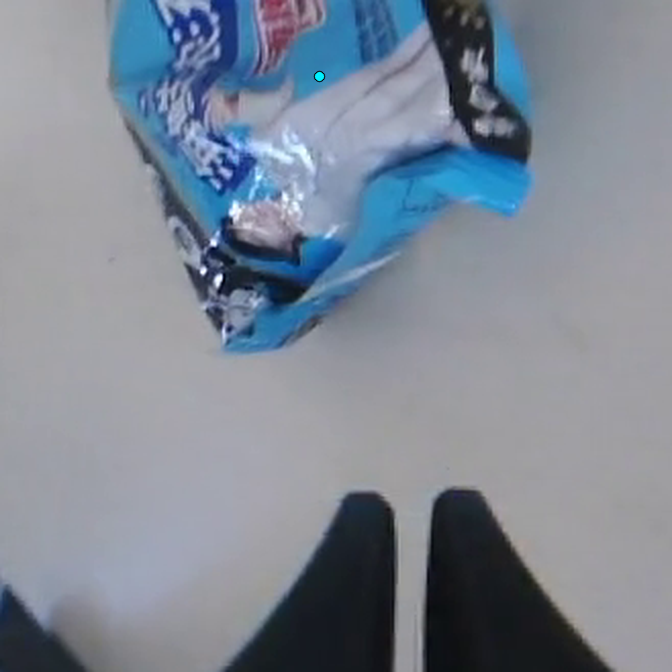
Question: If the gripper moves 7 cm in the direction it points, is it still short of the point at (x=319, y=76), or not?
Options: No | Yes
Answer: Yes

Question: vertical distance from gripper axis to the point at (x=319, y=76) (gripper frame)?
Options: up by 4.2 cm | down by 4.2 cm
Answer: up by 4.2 cm

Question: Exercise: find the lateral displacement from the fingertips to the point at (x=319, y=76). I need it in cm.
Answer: Left by 1.7 cm.

